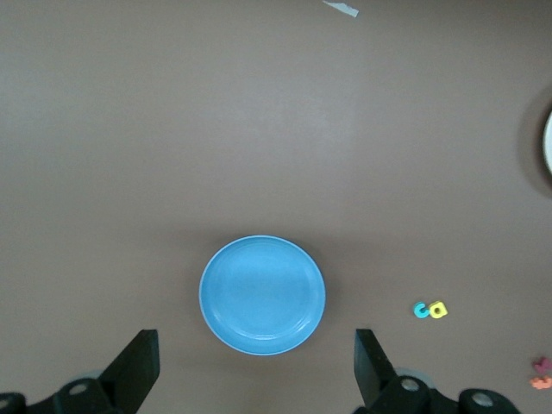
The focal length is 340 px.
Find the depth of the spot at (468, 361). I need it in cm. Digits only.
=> 55.4
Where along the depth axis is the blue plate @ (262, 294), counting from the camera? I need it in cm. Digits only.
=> 54.3
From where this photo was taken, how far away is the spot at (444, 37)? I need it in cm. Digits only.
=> 49.3
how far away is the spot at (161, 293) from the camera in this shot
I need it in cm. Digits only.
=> 55.2
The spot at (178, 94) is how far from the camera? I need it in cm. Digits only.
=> 51.3
